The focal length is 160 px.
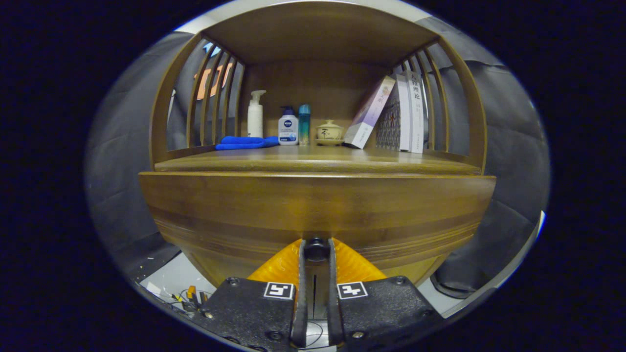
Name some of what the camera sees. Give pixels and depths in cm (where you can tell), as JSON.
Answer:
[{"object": "small dark drawer knob", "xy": [317, 248], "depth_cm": 12.7}, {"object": "countertop", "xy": [313, 157]}]

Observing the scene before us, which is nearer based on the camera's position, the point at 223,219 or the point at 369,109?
the point at 223,219

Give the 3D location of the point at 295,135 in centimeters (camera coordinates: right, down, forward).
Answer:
(-6.7, -14.6, 45.4)

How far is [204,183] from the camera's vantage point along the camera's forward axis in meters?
0.134

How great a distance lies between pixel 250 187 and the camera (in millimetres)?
135

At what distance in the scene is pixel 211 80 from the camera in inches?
9.44

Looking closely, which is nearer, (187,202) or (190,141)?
(187,202)

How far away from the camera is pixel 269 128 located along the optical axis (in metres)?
0.478

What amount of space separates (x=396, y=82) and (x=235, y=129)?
0.506 m

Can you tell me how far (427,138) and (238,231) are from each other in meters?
0.431

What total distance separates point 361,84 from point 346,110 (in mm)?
128

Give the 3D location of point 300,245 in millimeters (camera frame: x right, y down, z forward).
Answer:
(-16, 72, 135)

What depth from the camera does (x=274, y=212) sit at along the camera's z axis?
0.141 m

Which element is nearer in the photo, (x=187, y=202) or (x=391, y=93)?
(x=187, y=202)

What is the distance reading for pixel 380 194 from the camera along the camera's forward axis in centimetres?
13.6

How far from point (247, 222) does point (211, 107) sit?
373mm

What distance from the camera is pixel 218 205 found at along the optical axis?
0.140 meters

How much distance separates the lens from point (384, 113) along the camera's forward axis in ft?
1.293
